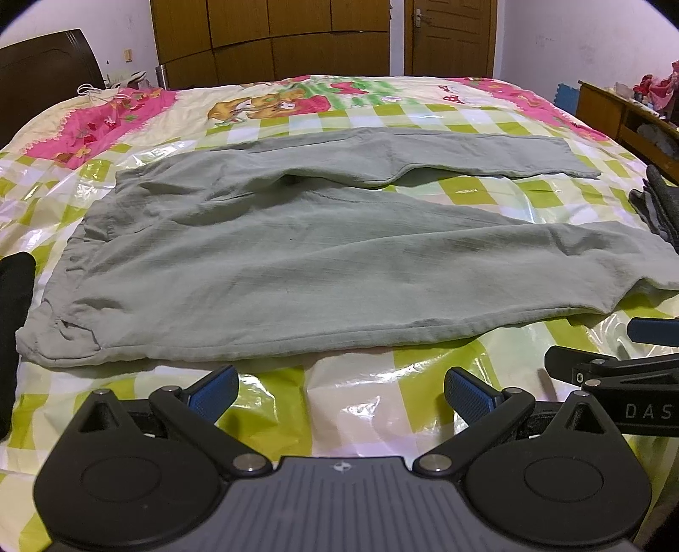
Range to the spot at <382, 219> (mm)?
273 millimetres, roughly.
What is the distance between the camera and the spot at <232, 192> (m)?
Close to 0.29 metres.
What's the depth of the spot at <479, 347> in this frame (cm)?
I'd say 17 centimetres.
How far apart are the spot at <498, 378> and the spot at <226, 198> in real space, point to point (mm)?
I'd say 275 millimetres.
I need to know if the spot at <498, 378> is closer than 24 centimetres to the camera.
yes
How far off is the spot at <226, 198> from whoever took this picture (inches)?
11 inches from the camera.
